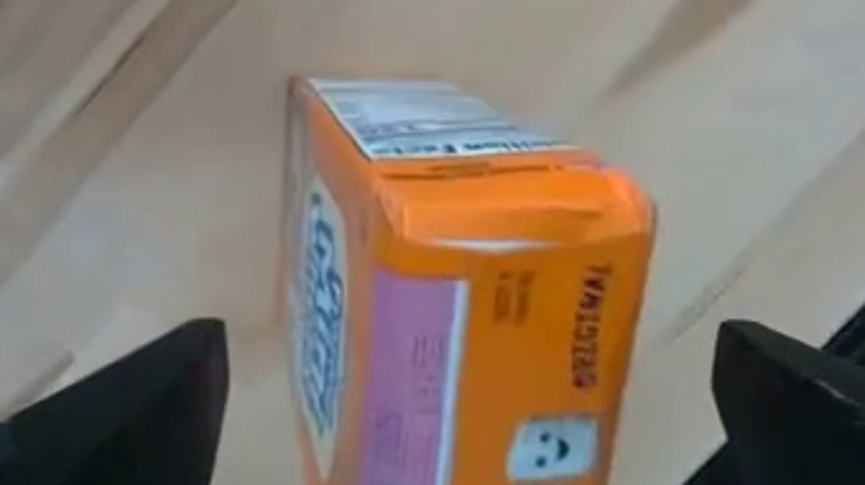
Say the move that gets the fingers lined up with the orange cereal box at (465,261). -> Relative to where the gripper currently aims, the orange cereal box lies 0.2 cm to the left and 1.3 cm up.
